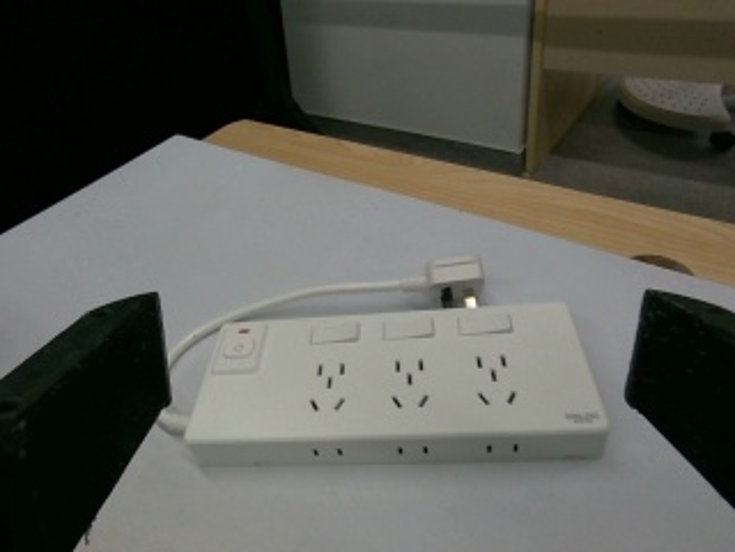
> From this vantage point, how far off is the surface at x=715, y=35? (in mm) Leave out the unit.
1160
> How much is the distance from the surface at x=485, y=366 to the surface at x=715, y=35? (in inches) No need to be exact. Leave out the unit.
51
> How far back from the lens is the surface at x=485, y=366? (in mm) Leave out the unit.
268
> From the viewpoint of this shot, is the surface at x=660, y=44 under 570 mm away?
Nope.
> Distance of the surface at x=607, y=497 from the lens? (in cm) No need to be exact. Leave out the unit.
23
